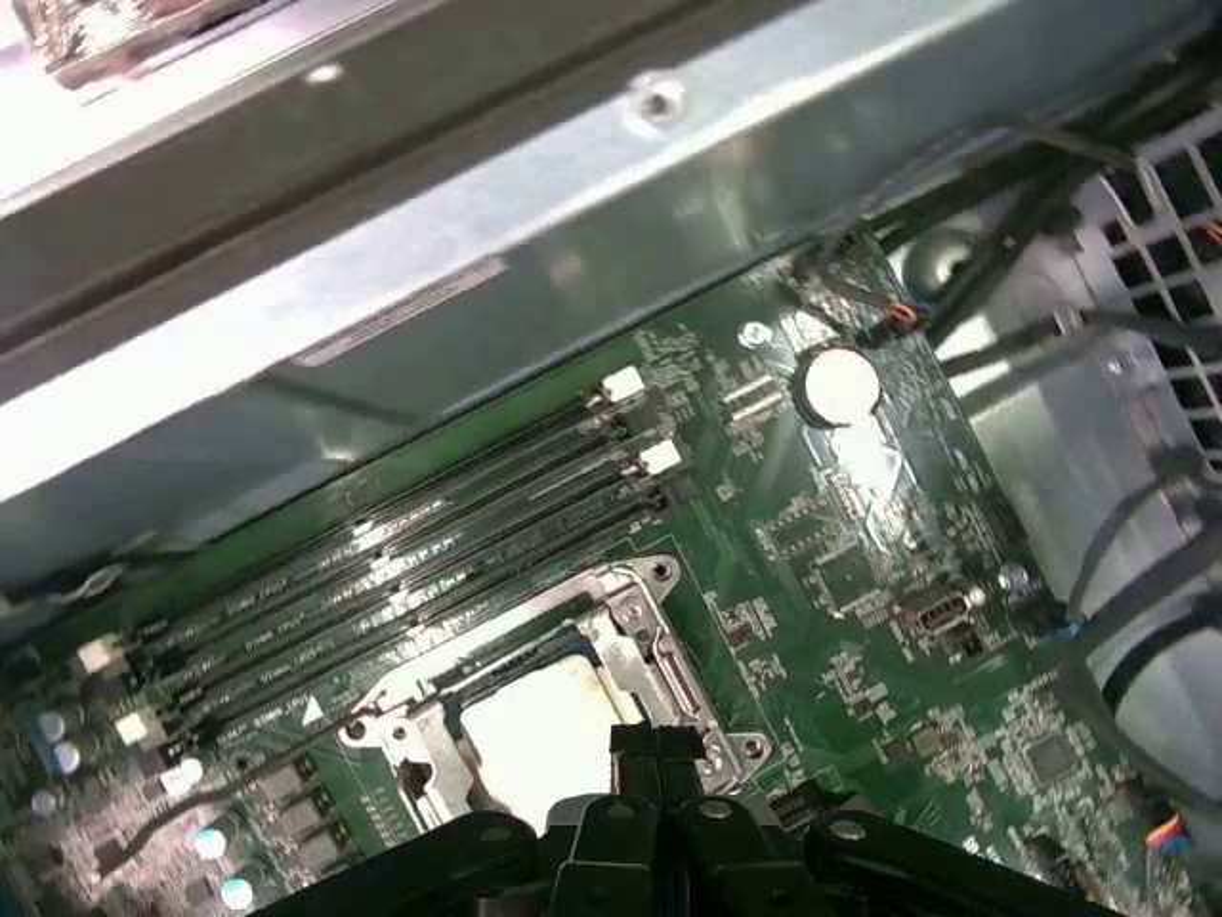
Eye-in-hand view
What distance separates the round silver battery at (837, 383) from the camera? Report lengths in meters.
About 0.206m
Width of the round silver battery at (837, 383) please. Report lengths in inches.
About 0.9in
